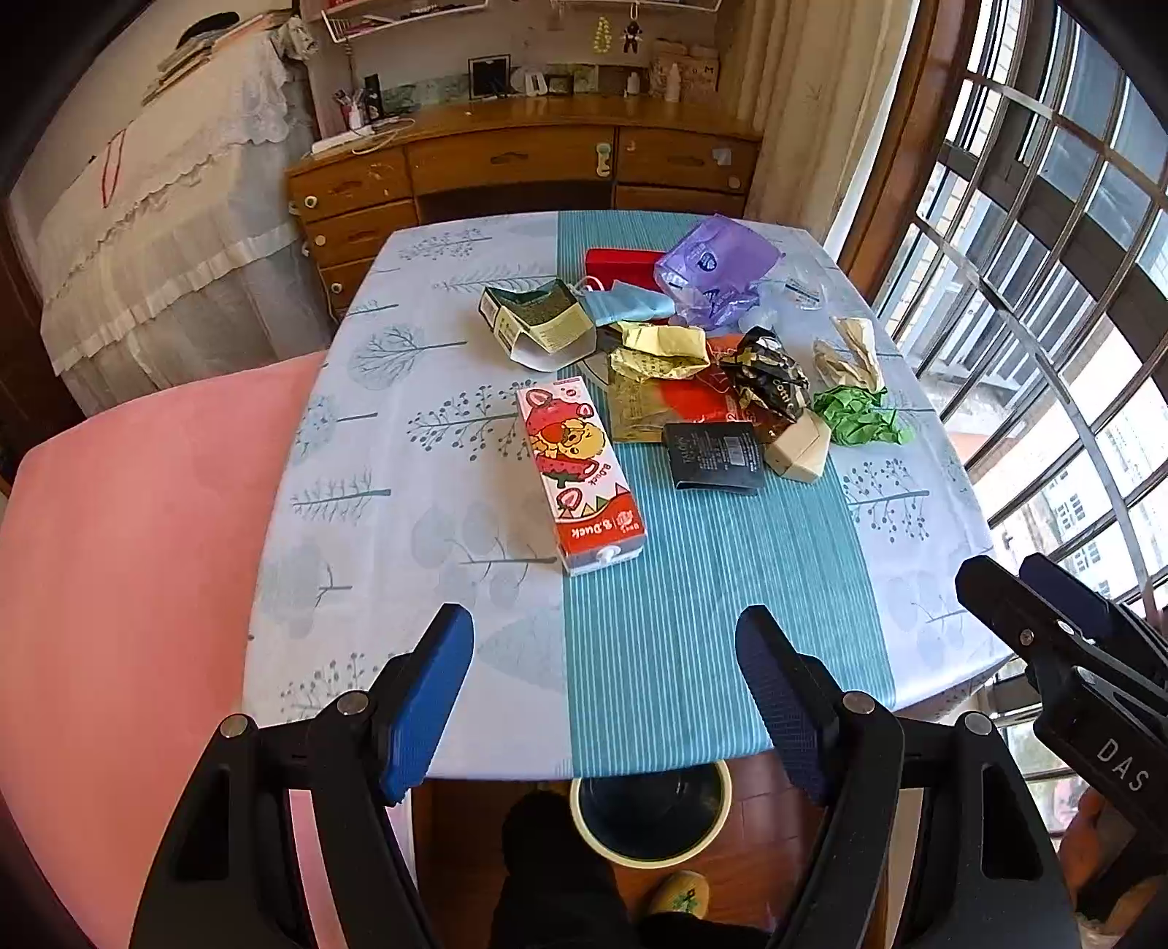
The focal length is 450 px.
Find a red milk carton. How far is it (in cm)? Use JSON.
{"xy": [581, 471], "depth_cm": 29.1}
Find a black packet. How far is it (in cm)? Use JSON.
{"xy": [714, 457], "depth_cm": 32.5}
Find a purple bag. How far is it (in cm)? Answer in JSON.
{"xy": [712, 267], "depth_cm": 40.2}
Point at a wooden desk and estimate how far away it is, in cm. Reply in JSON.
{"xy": [526, 161], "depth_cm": 82.6}
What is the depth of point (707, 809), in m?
0.60
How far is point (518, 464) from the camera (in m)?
0.34
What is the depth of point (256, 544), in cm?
42.9
